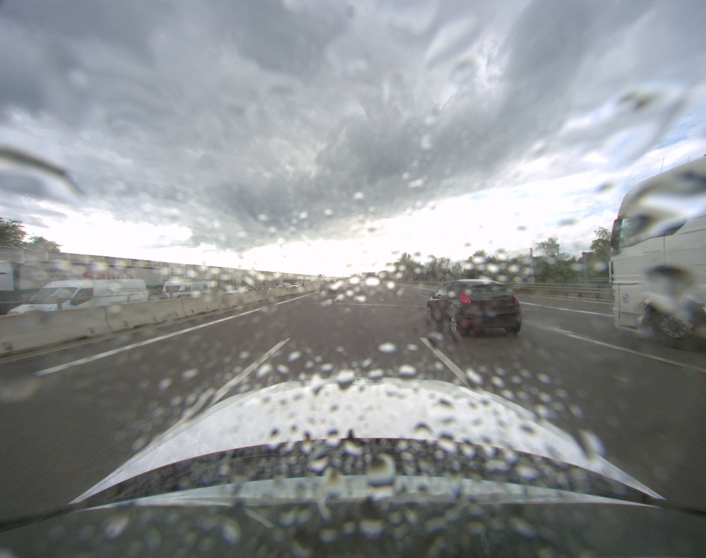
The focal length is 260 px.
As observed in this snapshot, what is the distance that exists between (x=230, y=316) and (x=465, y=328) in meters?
10.0

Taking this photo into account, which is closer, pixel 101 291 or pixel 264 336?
pixel 264 336

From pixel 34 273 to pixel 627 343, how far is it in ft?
110

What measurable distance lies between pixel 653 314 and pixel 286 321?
10142 mm

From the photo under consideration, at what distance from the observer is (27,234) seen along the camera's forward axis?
1732 inches

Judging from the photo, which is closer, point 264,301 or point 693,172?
point 693,172

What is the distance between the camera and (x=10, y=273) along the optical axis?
18591 mm

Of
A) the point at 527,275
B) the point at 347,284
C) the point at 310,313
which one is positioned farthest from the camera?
the point at 347,284

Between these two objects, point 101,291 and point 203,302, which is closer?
point 203,302

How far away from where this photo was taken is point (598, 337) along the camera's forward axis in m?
6.40

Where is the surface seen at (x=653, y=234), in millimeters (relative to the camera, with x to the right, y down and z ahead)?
(6107, -879, 5459)

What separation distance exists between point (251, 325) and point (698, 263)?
36.4 feet

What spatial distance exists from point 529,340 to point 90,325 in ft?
37.2

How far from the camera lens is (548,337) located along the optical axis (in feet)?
21.1

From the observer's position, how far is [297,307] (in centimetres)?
1513

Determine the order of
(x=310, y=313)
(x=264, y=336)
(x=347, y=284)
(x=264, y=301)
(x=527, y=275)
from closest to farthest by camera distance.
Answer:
(x=264, y=336) < (x=310, y=313) < (x=264, y=301) < (x=527, y=275) < (x=347, y=284)

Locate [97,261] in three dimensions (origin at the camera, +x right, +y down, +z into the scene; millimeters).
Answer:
(-33413, -2062, 33827)

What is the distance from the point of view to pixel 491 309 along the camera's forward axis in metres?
5.42

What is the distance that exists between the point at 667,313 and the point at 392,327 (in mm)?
5972

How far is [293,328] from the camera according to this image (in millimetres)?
8378

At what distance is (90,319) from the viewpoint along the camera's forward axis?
7214 millimetres

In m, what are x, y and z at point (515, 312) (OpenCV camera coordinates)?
(3.01, 0.67, 5.06)

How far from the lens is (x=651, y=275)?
18.6ft
